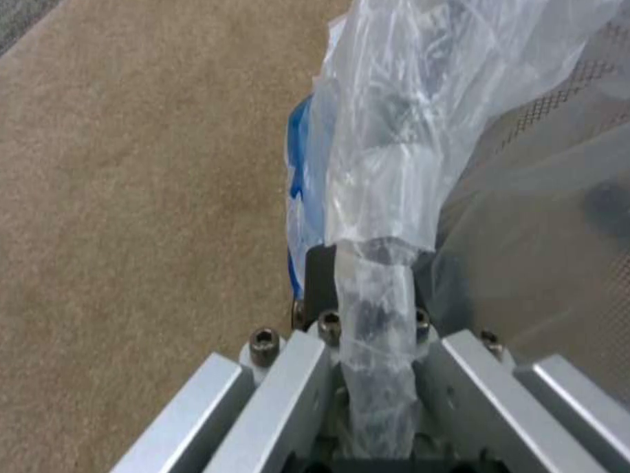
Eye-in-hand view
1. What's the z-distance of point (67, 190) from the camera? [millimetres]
356
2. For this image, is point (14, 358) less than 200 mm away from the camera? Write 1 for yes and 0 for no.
0
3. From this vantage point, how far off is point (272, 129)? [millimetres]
428
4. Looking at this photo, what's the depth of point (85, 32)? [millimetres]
430
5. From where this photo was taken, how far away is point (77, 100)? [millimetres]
394
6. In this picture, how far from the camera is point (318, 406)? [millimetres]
89
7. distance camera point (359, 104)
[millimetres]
95
